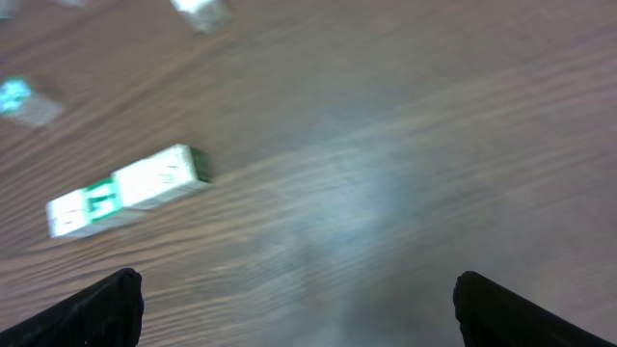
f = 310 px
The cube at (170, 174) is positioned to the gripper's left.
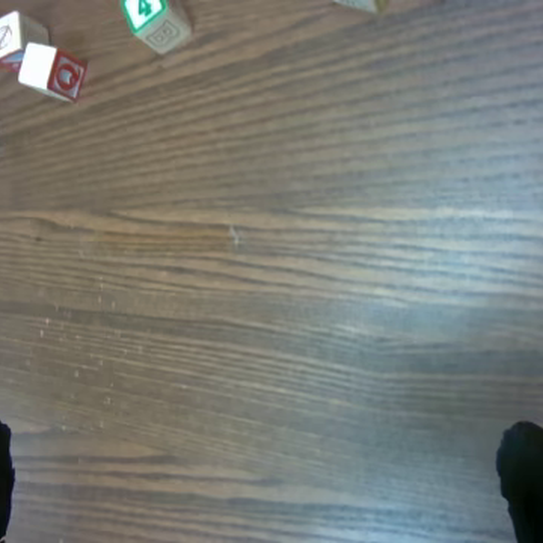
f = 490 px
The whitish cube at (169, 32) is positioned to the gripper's left.
